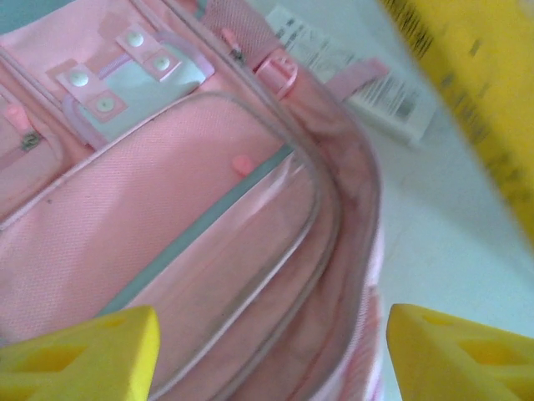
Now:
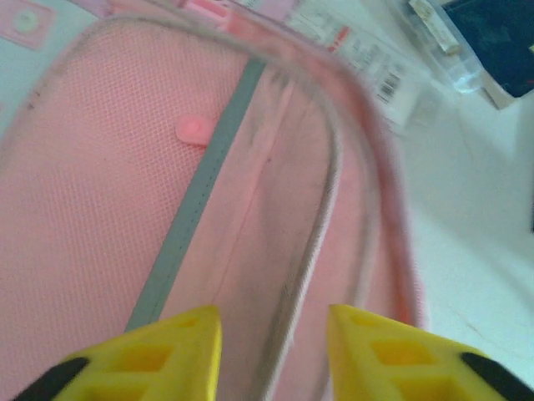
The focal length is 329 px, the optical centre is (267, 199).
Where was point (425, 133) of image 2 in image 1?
[441, 147]
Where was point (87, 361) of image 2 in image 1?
on the gripper
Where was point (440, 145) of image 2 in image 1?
[455, 158]
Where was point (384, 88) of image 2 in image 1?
[400, 109]
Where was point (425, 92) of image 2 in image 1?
[439, 113]
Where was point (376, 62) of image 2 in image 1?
[393, 89]
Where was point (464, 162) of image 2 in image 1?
[479, 172]
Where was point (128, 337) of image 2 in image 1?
on the gripper
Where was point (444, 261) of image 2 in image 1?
[464, 259]
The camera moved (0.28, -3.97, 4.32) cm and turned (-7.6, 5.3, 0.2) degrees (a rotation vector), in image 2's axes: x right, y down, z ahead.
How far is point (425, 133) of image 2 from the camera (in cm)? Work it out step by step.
Match in image 1: (441, 147)
Lens distortion: small
Without the rotation = (441, 147) rotated by (7.6, -5.3, -0.2) degrees = (408, 104)
Parallax in y = 104 - 133 = -29 px
Pixels from centre = 104 - 199 = -95 px
Depth = (focal length · move down - pixels from centre · move ahead) / parallax = (329 · (-3.97) - (-95) · 4.32) / (-29) = (-1306.13 - (-410.4)) / (-29) = -895.73 / (-29) = 30.9 cm
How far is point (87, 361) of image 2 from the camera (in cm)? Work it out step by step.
Match in image 1: it moves with the camera, so can't triangulate
Estimated depth ≈ 6.3 cm
